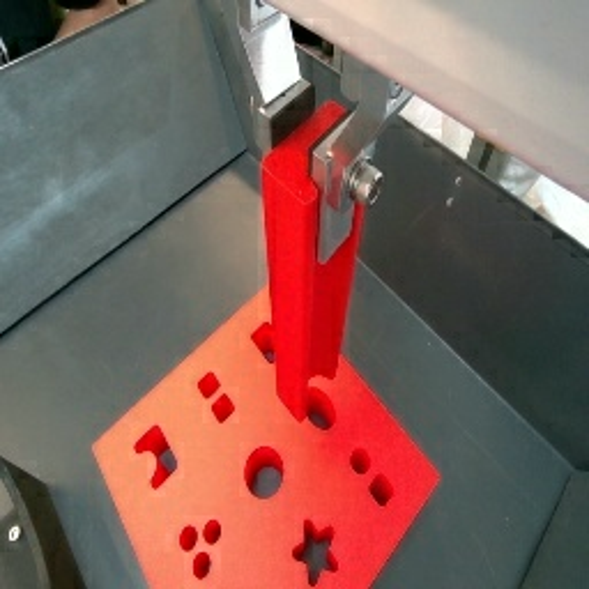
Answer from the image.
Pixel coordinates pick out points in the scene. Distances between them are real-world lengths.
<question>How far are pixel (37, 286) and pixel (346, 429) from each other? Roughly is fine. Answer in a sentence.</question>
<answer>My estimate is 41 centimetres.</answer>
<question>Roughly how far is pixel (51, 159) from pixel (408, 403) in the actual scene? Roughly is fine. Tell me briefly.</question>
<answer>Estimated: 50 centimetres.</answer>
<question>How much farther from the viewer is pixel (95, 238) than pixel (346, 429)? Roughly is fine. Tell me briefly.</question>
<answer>15 centimetres, approximately.</answer>
